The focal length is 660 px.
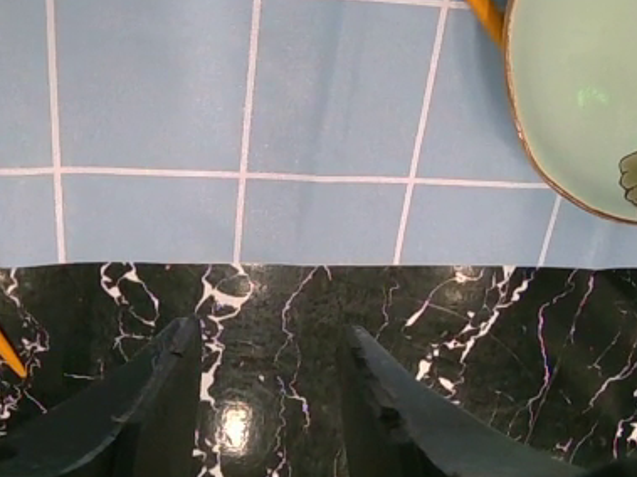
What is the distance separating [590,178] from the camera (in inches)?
12.85

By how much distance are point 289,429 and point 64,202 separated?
18.4cm

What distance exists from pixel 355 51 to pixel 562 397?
258mm

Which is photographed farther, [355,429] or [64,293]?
[64,293]

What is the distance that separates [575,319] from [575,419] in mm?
79

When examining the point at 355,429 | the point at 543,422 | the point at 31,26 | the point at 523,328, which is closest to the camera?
the point at 355,429

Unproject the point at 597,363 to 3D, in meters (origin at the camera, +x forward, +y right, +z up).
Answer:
(0.407, 0.170, -0.077)

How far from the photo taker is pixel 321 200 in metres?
0.32

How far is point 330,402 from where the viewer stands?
376 mm

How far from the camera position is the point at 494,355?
1.270 feet

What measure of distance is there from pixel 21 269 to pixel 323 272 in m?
0.15

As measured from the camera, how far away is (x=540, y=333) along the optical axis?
0.39m

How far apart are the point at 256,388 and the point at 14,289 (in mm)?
138

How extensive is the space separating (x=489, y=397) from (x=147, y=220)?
23.3cm

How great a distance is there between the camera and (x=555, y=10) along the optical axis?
29.0 centimetres

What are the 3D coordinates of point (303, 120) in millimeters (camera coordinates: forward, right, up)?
(298, -7, 54)

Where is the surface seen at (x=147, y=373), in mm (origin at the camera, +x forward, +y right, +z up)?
(105, -28, -22)

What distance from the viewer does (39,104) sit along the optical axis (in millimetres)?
269

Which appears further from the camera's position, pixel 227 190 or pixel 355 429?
pixel 227 190

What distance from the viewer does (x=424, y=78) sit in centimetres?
30.2

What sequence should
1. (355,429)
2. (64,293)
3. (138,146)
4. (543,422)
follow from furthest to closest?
1. (543,422)
2. (64,293)
3. (138,146)
4. (355,429)

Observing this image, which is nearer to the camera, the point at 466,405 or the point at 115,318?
the point at 115,318

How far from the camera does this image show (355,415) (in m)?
0.12
